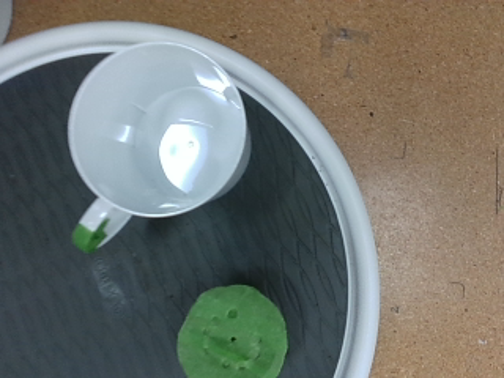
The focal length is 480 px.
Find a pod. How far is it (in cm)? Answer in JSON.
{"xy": [233, 331], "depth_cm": 23.6}
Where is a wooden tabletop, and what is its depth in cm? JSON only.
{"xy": [441, 126], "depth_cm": 44.8}
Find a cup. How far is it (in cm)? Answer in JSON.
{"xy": [158, 131], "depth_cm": 27.1}
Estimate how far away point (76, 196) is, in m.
0.28
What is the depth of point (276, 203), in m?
0.28
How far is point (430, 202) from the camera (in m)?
0.45
